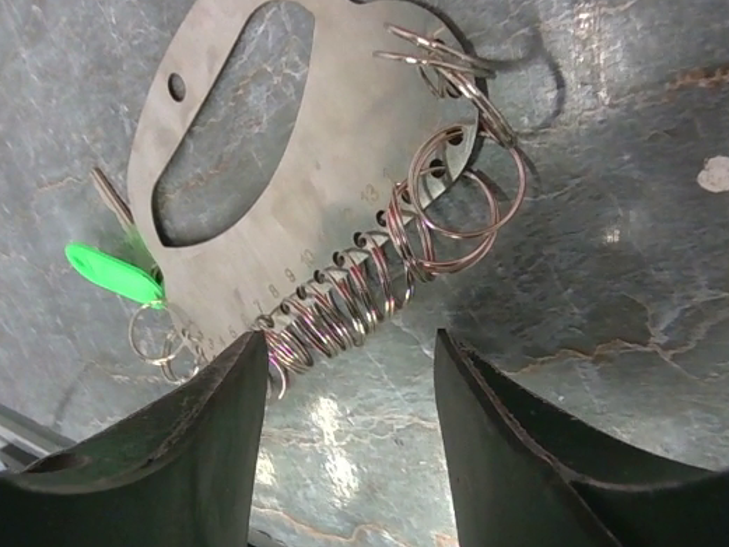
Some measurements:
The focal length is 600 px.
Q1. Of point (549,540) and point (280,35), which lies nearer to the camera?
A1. Point (549,540)

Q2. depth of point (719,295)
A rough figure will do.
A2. Approx. 4 in

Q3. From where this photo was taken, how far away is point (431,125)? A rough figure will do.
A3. Approx. 5 in

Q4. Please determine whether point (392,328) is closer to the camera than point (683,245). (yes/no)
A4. No

